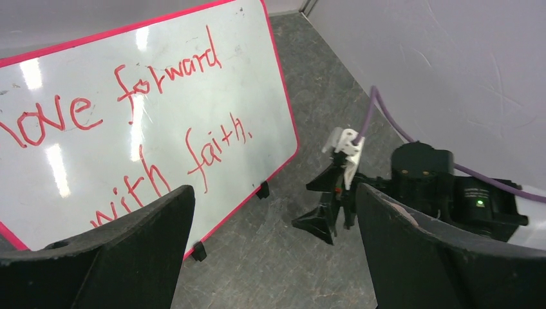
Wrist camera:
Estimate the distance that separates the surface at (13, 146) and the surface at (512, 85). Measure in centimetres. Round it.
83 centimetres
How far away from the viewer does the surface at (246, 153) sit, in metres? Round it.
0.46 metres
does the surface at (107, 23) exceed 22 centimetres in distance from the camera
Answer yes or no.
Yes
